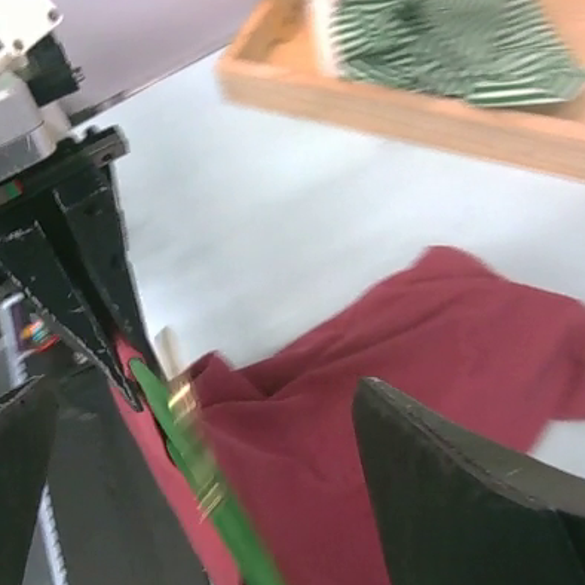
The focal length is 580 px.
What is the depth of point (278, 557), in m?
0.416
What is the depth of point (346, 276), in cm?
53.0
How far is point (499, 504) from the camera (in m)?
0.075
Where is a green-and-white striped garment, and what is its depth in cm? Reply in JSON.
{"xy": [447, 27], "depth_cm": 48.2}
